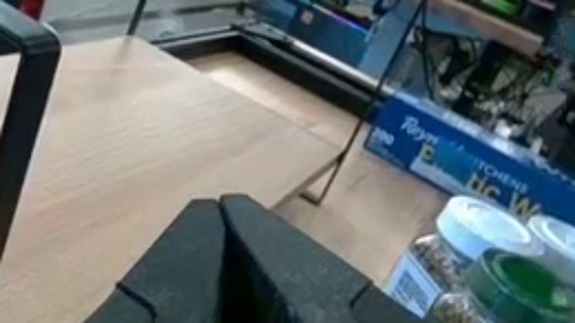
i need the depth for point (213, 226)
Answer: approx. 3.6 inches
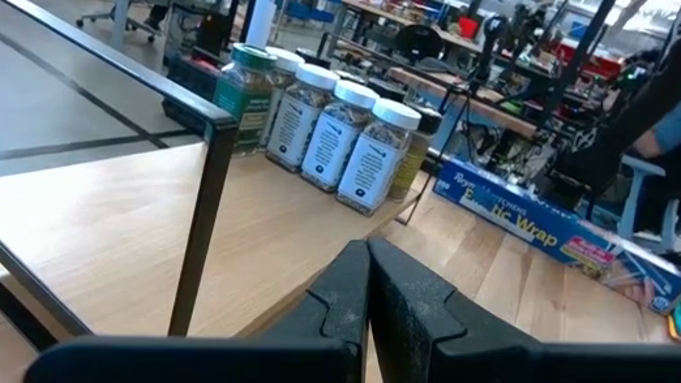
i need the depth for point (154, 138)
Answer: approx. 88.1 inches
